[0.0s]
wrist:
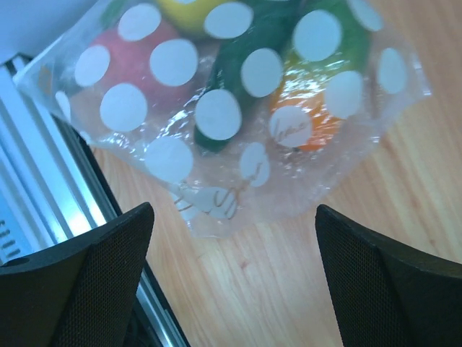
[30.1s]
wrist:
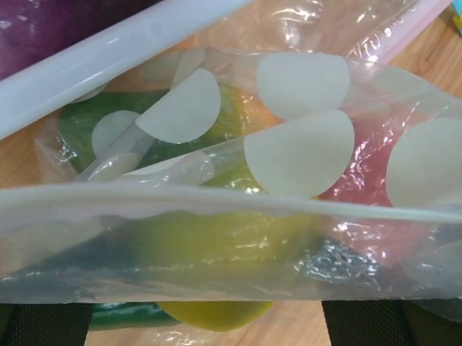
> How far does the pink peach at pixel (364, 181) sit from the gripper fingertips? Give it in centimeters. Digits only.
7.1
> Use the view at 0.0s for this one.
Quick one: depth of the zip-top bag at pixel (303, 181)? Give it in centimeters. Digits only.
25.3
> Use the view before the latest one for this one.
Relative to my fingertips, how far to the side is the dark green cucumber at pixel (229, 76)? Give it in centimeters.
left 0.3
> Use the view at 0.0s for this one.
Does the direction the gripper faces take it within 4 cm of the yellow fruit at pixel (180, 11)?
No.
